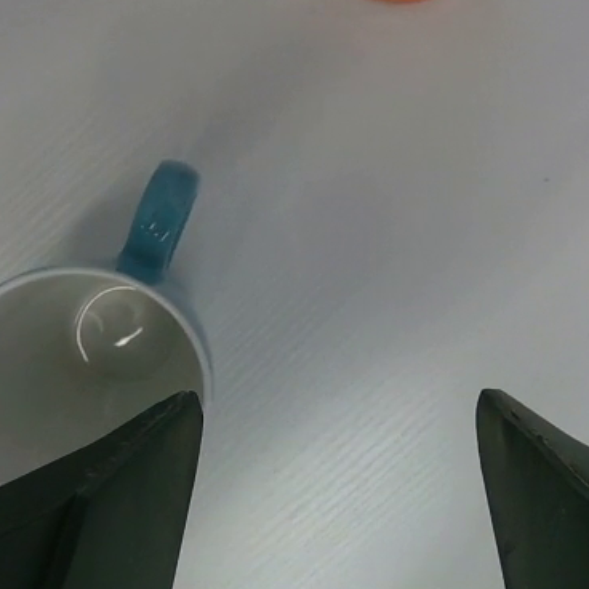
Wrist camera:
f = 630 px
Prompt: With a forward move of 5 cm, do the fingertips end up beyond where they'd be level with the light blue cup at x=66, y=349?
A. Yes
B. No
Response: B

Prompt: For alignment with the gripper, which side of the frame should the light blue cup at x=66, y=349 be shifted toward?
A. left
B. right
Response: B

